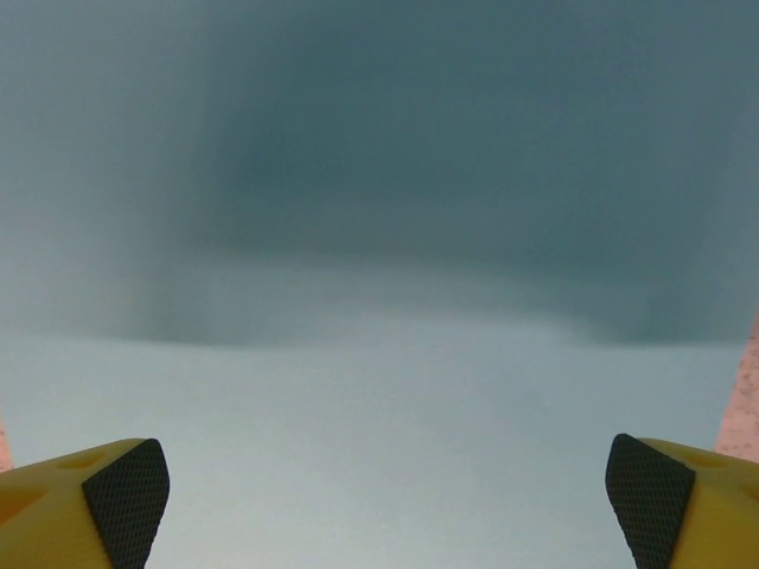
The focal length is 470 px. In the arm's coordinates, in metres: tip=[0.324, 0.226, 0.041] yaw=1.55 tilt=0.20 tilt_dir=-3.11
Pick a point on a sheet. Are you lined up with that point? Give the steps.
Sheet: pixel (380, 391)
Spot straight below the gripper: (388, 390)
Offset right in the picture ~ -0.002 m
Offset up in the picture ~ 0.000 m
Picture right, in the arm's axes = (cos(yaw), sin(yaw)) = (cos(1.55), sin(1.55)) = (0.021, 1.000)
Picture up, in the arm's axes = (-sin(yaw), cos(yaw)) = (-1.000, 0.021)
Move = offset right * picture right + offset up * picture up = -0.002 * (0.021, 1.000) + 0.000 * (-1.000, 0.021) = (0.000, -0.002) m
New position = tip + move = (0.324, 0.226) + (0.000, -0.002) = (0.324, 0.224) m
Distance to move = sqrt(0.000**2 + (-0.002)**2) = 0.002 m
Lined up (within 0.02 m)? 0.002 < 0.02, so yes
